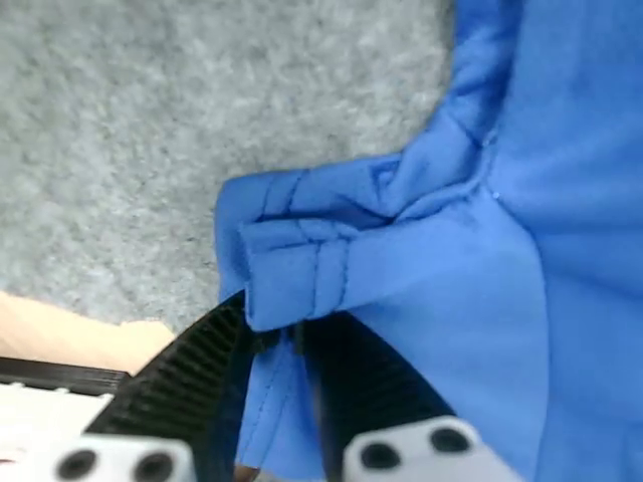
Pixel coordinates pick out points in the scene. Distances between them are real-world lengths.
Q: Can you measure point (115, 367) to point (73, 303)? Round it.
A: 1 in
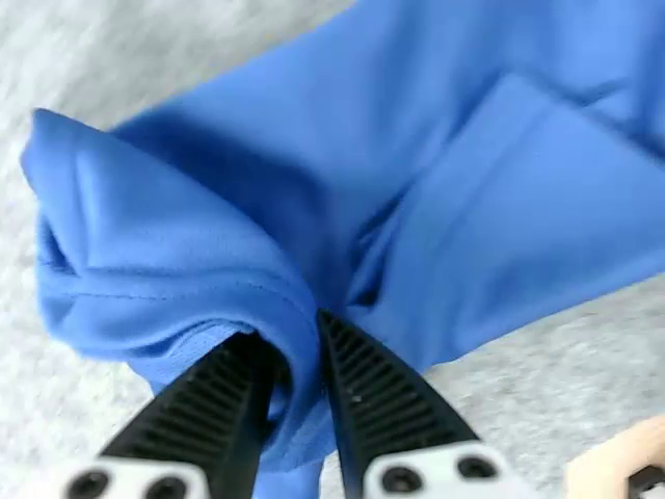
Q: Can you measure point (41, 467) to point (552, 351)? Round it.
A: 10 in
